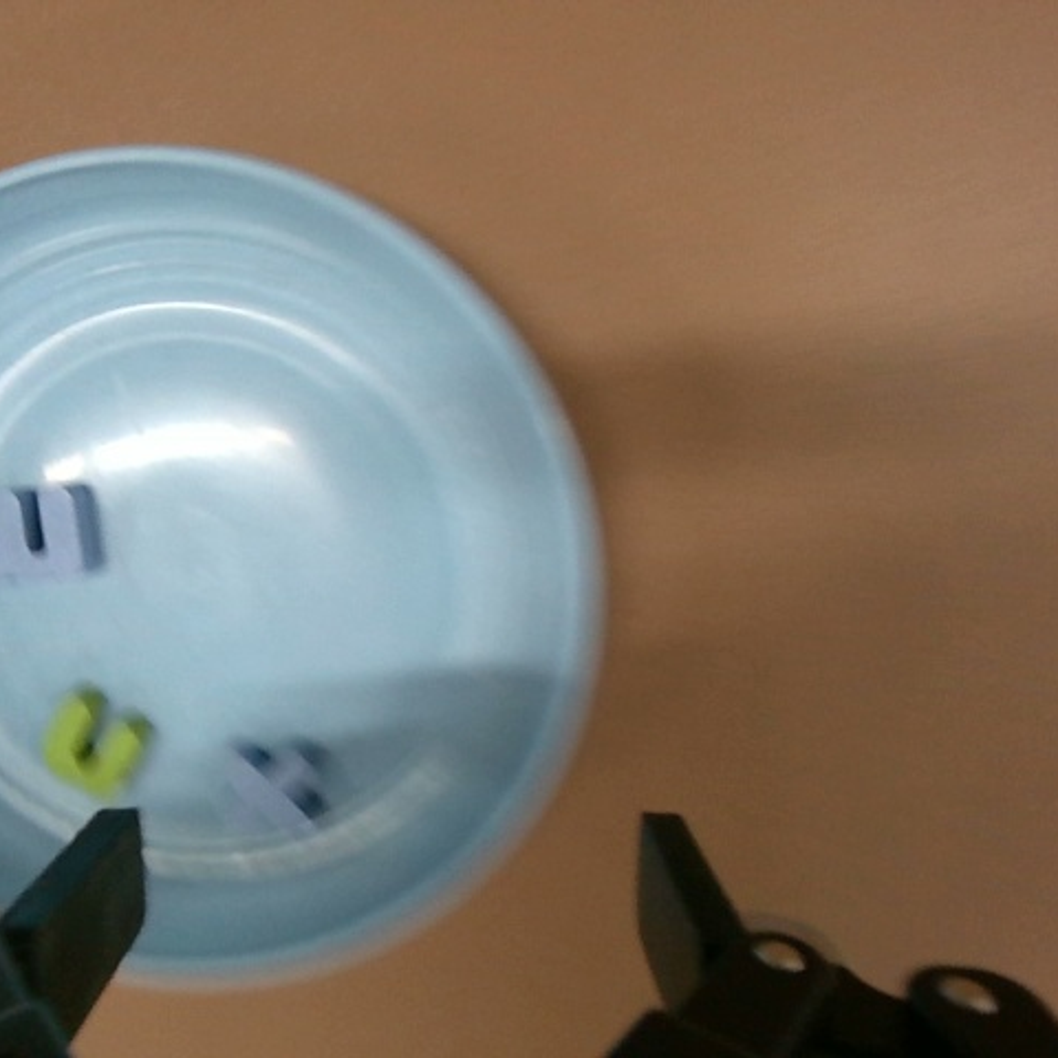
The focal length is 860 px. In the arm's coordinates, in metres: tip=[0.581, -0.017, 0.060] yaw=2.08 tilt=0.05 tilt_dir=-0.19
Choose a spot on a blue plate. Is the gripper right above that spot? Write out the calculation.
Blue plate: pixel (311, 541)
Going straight down, the gripper lands at: (411, 750)
Offset right in the image ≈ -0.024 m
Offset up in the image ≈ 0.055 m
Image right, in the arm's axes = (cos(yaw), sin(yaw)) = (cos(2.08), sin(2.08)) = (-0.487, 0.873)
Image up, in the arm's axes = (-sin(yaw), cos(yaw)) = (-0.873, -0.487)
Move = offset right × image right + offset up × image up = -0.024 × (-0.487, 0.873) + 0.055 × (-0.873, -0.487) = (-0.036, -0.048) m
Goal = tip + move = (0.581, -0.017) + (-0.036, -0.048) = (0.545, -0.065) m
Length of the move = √((-0.036)² + (-0.048)²) = 0.060 m
Lined up (within 0.02 m)? 0.060 ≥ 0.02, so no
